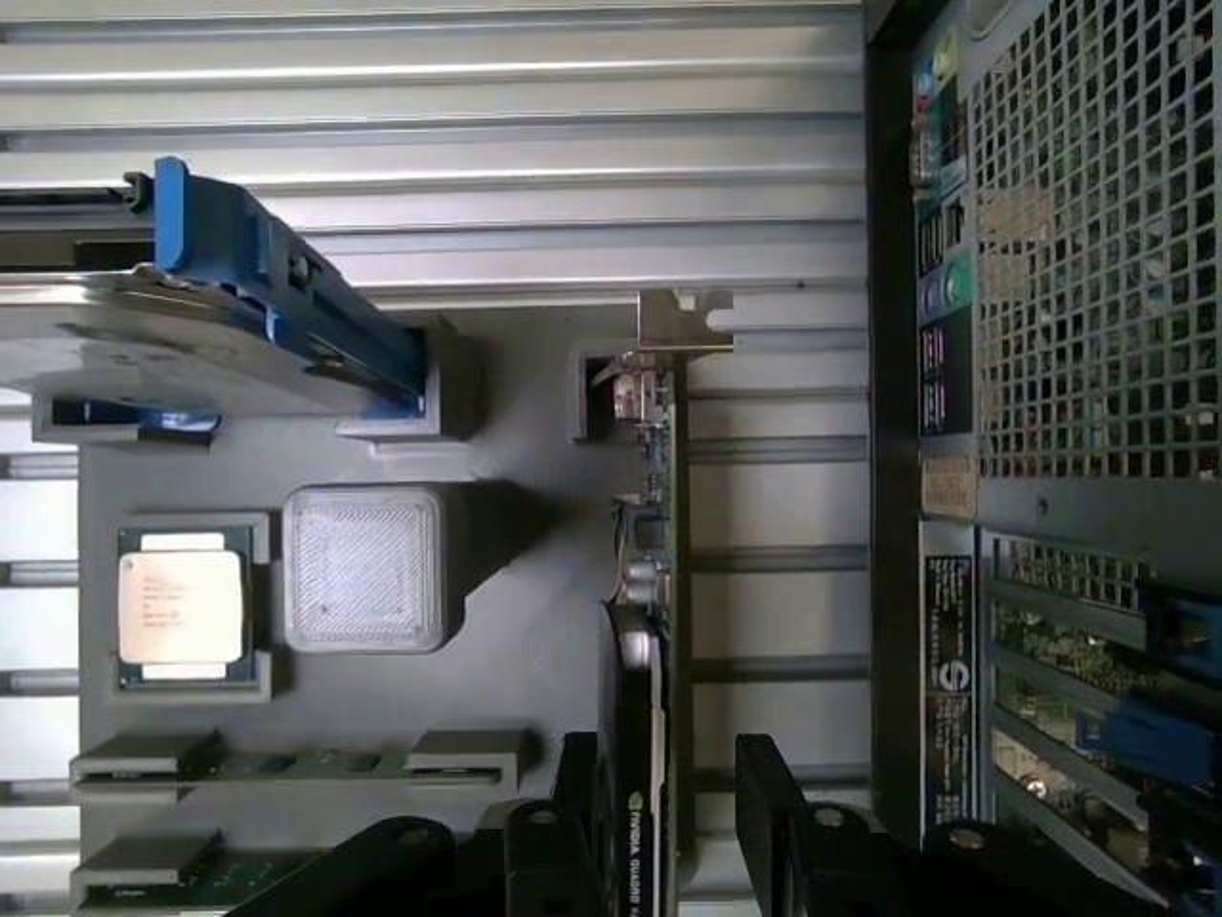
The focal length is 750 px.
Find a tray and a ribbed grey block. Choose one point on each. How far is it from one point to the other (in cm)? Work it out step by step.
Tray: pixel (514, 631), depth ≈ 26.5 cm
Ribbed grey block: pixel (361, 566), depth ≈ 12.6 cm
Offset across the image ≈ 4.2 cm
Depth offset = 26.5 - 12.6 = 13.9 cm
Total distance = √(offset across the image² + depth offset²) = √(4.2² + 13.9²) = 14.5 cm
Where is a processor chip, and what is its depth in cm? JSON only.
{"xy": [186, 606], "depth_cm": 25.1}
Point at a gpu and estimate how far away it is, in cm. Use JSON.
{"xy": [650, 554], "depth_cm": 19.4}
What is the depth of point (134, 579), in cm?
25.1
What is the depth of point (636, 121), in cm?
27.4
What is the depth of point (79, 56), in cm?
27.7
